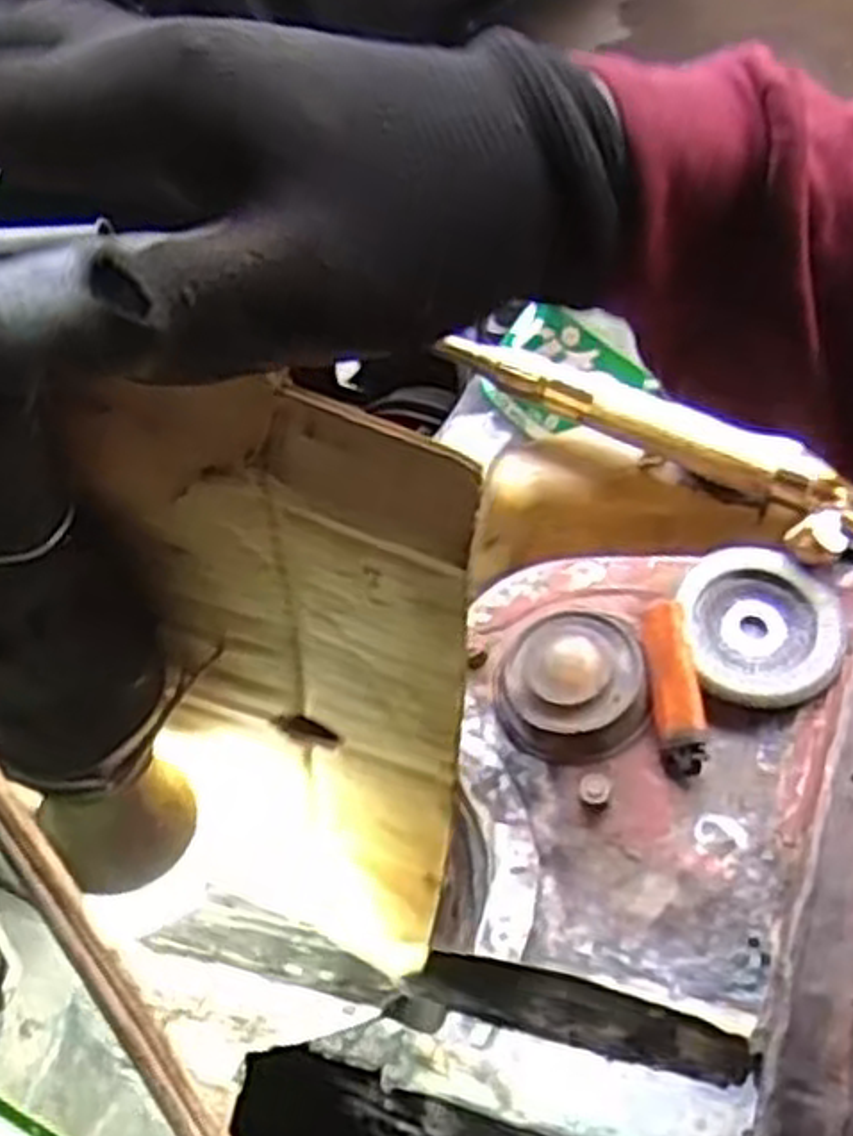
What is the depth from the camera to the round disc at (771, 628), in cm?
56.4
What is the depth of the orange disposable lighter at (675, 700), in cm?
55.2
